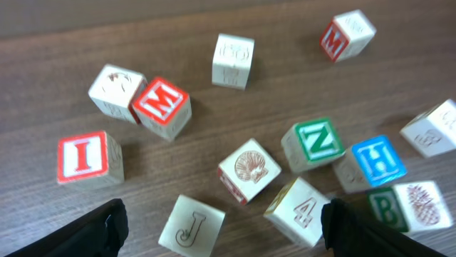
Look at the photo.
L/R offset to the red-faced cube at (162, 106) from the tips in cm? Number only. Count right as positive. -> -4.6
Which gripper-frame move puts the fingers right at the J-marked cube at (189, 235) in cm? Number only. Use signs: + is right and up and forward. -> [-2.1, -4.0, +2.0]
Distance from the end of the fingers to the white cube at (233, 56), please. I need it in cm. Number only. -> 12.7
Please estimate how far the red-faced cube at (162, 106) lies ahead of the gripper tips along its pointing axis. I need it in cm. Number only. -> 8.1
